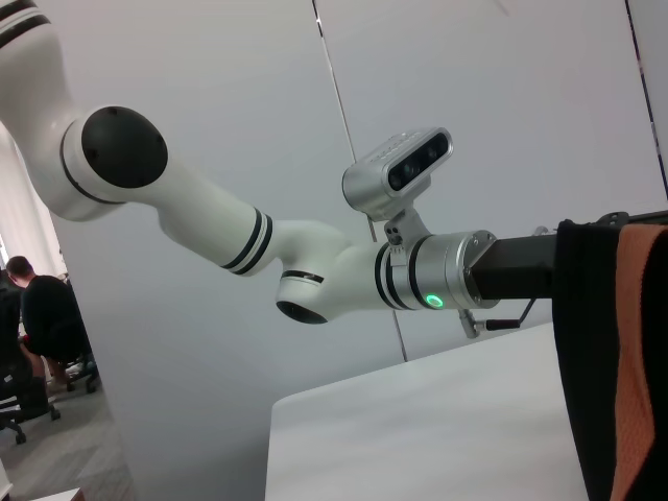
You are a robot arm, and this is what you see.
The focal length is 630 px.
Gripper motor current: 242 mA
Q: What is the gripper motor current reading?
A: The gripper motor current is 242 mA.
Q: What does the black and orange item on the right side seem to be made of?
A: Fabric
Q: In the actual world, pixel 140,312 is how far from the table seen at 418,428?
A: ~39.5 cm.
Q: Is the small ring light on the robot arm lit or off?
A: The ring light is lit and glowing green.
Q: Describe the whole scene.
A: A white robot arm with black bands reaches across the view in front of a pale grey wall, with a silver camera mounted near its end. A black and orange cloth hangs on the right, and a white surface with a rounded corner is below the arm. In the background on the left, a person in dark clothing sits with their back to the camera.
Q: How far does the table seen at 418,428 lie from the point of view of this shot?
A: ~62.1 cm.
